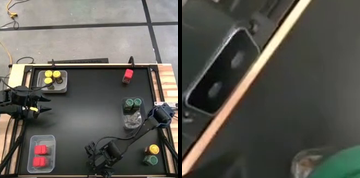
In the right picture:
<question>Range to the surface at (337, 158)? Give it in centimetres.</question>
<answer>From where the picture was taken, the surface at (337, 158) is about 8.4 centimetres away.</answer>
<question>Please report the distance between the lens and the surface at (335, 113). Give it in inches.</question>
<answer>The range from the camera to the surface at (335, 113) is 7.5 inches.</answer>
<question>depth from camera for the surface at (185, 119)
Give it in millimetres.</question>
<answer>Looking through the camera, the surface at (185, 119) is about 191 millimetres away.</answer>
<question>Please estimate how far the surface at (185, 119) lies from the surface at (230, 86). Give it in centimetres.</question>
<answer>The real-world distance between the surface at (185, 119) and the surface at (230, 86) is approximately 3.3 centimetres.</answer>
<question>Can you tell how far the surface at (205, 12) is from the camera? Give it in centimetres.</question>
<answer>The surface at (205, 12) lies at roughly 14.9 centimetres from the camera.</answer>
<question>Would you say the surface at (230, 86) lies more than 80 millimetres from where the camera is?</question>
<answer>yes</answer>
